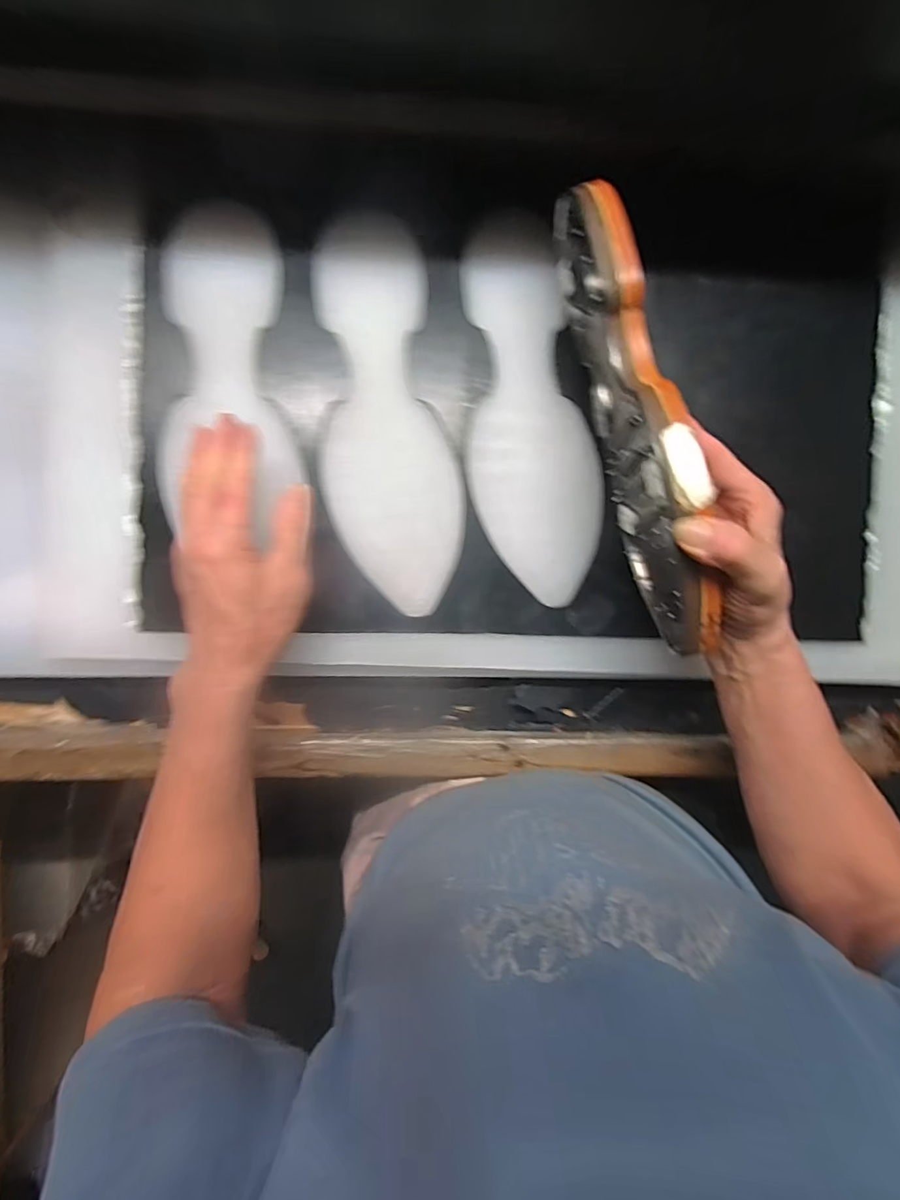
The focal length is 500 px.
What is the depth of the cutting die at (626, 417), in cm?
31.6
